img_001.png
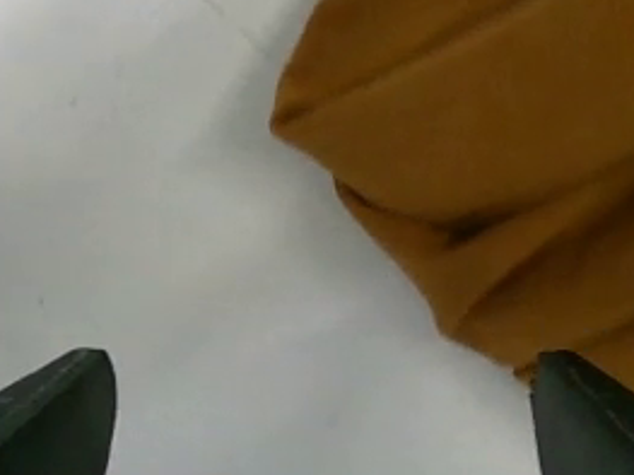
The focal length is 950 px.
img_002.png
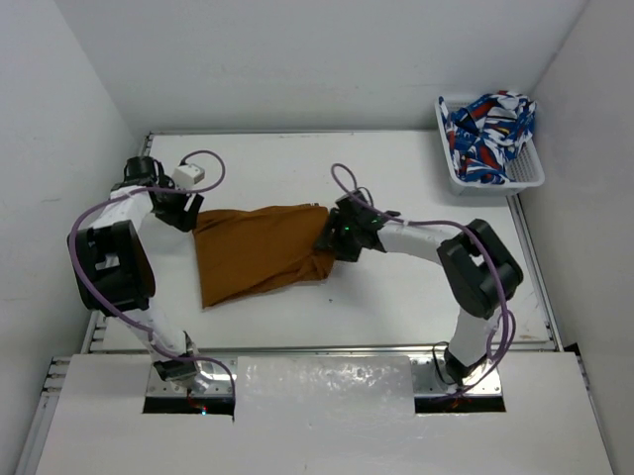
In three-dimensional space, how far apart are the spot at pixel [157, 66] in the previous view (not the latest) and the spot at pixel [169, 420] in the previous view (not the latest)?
approximately 8.4 centimeters
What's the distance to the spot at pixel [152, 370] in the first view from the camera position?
approximately 22.3 centimeters
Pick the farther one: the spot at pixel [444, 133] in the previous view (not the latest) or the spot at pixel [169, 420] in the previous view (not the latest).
the spot at pixel [169, 420] in the previous view (not the latest)
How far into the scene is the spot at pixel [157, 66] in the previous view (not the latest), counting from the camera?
approximately 20.0 centimeters
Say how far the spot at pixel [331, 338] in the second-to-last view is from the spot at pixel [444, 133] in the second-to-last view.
approximately 5.8 centimeters
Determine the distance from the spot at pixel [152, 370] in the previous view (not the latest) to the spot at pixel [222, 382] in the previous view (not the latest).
approximately 1.7 centimeters
